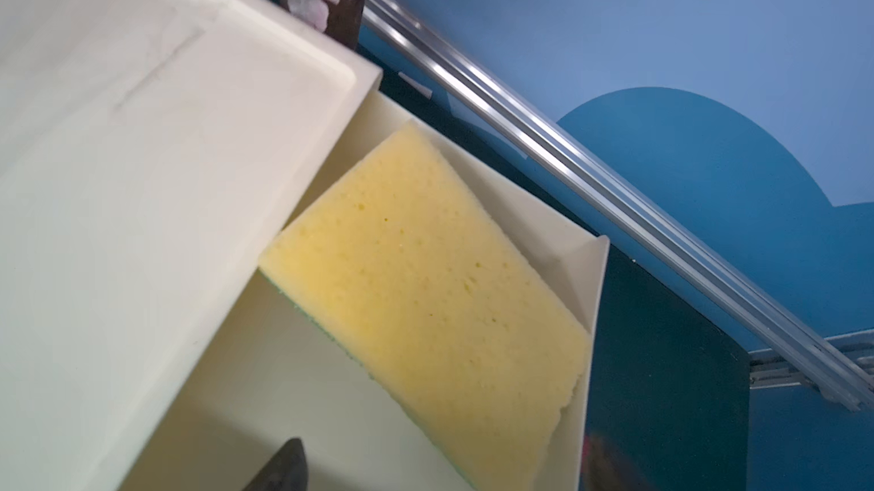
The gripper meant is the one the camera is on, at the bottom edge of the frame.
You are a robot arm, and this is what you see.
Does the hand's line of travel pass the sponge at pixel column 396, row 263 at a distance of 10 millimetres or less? No.
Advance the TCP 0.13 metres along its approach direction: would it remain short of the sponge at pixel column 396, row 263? No.
